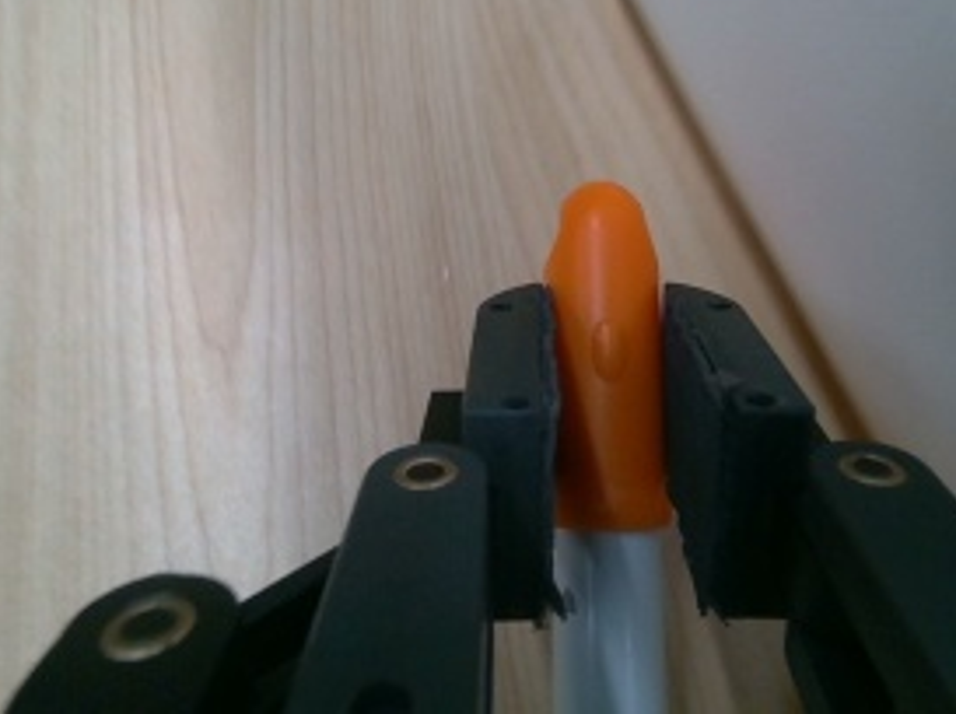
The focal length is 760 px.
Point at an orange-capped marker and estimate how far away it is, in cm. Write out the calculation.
Pixel: (600, 274)
Opposite edges: (600, 183), (611, 529)
Size in pixels = sqrt((611 - 600)^2 + (529 - 183)^2) = 346 px
Physical size: about 4.7 cm
Distance = focal length * physical size / size in pixels = 760 * 4.7 / 346 = 10.3 cm
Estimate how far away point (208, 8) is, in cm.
14.9
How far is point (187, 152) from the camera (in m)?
0.14
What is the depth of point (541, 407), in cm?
7.5
